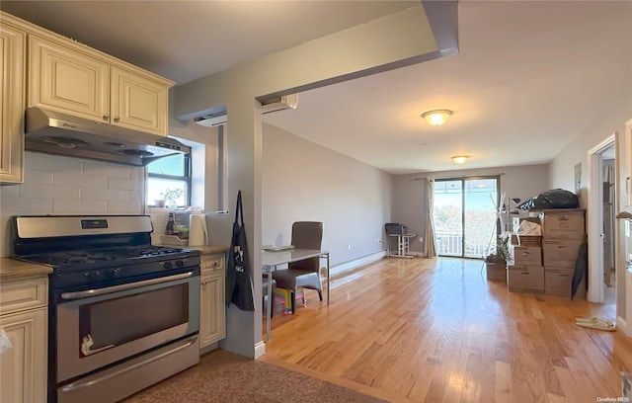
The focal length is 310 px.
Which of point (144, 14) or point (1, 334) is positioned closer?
point (1, 334)

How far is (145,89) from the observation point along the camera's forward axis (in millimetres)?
2373

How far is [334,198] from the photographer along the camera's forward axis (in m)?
5.96

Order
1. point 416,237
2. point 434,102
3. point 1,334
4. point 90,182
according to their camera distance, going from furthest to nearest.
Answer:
1. point 416,237
2. point 434,102
3. point 90,182
4. point 1,334

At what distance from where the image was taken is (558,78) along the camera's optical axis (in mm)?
2791

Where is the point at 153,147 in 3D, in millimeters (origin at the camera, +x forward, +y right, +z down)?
(2293, -1186, -393)

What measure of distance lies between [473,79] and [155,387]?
345 cm

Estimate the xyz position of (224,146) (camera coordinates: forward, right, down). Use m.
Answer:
(3.26, -0.95, -0.57)

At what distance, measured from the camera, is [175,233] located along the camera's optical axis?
2807 millimetres

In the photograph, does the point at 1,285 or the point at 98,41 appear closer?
the point at 1,285

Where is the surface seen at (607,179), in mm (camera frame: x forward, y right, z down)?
(6473, 6012, -458)

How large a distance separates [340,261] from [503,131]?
348cm

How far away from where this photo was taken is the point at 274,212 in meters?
4.36

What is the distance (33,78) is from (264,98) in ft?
4.63

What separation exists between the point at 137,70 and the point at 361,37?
64.0 inches

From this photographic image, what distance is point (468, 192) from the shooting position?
8.16 metres

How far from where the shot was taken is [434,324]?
10.9 feet

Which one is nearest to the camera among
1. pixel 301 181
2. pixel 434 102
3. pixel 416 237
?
pixel 434 102

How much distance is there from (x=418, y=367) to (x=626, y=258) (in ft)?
8.15

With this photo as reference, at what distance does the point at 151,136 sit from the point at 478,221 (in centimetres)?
786

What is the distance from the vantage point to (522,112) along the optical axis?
3.67m

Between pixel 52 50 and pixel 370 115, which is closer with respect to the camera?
pixel 52 50

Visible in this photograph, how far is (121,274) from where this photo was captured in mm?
1890
